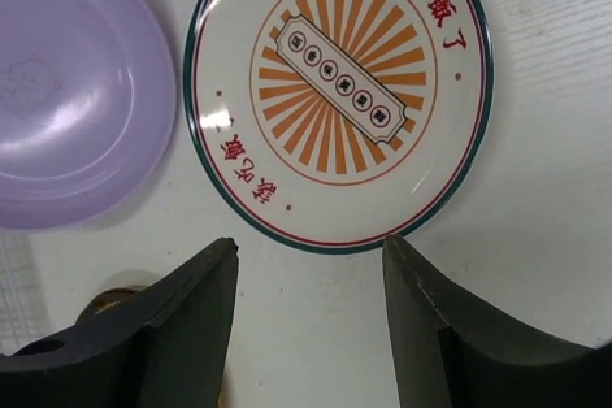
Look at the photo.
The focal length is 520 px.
The sunburst plate at (338, 73) is positioned to the gripper's right.
Seen from the wrist camera, the lavender plate at (33, 73) is offset from the fingertips by one hundred eighty-seven millimetres left.
Looking down the gripper's axis, the fingertips are behind the sunburst plate at (338, 73) by one hundred thirty-six millimetres.
